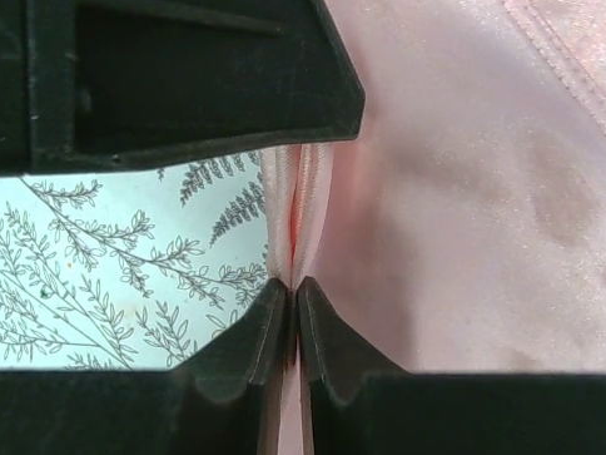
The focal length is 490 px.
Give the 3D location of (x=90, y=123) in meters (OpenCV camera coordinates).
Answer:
(-0.035, -0.017, 0.081)

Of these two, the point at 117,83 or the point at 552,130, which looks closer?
the point at 117,83

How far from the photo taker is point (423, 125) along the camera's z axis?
0.15 m

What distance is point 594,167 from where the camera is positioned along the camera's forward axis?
0.14 metres

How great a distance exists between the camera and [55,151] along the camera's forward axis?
0.07 m

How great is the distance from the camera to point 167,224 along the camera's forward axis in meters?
0.18

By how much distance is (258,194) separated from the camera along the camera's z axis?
0.17 meters

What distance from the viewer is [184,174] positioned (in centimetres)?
17.7

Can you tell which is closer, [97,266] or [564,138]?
[564,138]

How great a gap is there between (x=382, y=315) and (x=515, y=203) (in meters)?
0.06

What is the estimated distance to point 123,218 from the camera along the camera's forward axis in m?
0.19

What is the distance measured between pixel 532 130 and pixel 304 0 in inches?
3.14

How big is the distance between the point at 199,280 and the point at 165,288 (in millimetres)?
16

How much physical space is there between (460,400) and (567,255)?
0.13m

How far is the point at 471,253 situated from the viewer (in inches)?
6.13

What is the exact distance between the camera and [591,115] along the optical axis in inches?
5.38

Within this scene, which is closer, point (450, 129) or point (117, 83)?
point (117, 83)

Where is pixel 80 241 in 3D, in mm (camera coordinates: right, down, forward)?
(-90, 6, 198)

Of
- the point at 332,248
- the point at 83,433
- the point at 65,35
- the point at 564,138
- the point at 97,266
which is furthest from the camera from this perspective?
the point at 97,266

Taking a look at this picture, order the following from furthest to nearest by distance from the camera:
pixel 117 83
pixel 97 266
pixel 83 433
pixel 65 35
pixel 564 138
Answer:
pixel 97 266, pixel 564 138, pixel 117 83, pixel 65 35, pixel 83 433

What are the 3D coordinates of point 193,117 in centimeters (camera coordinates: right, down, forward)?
(-2.1, -2.1, 9.4)

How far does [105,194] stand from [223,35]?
0.383 ft

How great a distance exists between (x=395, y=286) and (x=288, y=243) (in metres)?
0.04
